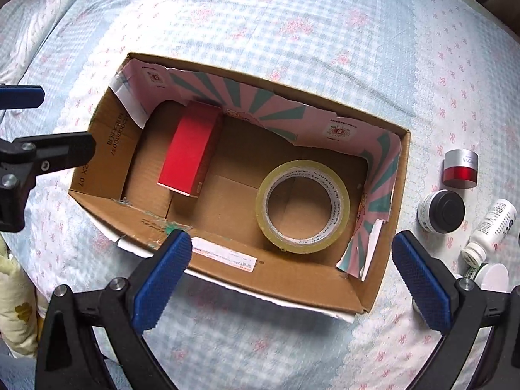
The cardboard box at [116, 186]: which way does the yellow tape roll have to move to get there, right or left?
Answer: left
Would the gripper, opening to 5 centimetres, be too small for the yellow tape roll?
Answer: yep
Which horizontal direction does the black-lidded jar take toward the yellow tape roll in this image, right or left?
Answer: left
